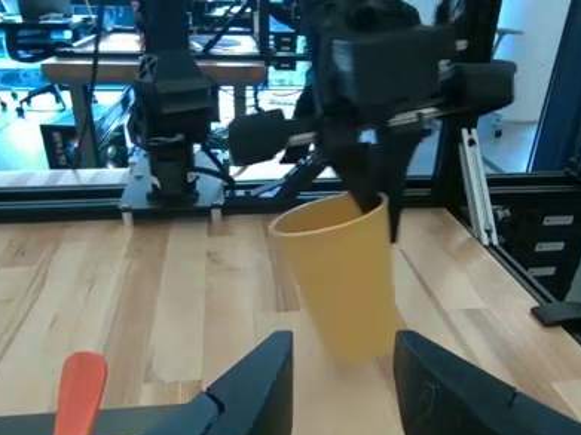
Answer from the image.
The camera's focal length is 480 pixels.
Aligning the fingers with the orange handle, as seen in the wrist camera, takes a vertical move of 6 centimetres down.
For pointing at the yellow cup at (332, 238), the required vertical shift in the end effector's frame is down.
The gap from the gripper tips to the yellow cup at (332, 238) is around 19 centimetres.
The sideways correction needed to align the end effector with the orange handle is 11 centimetres left.
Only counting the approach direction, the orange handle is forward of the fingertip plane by 9 centimetres.
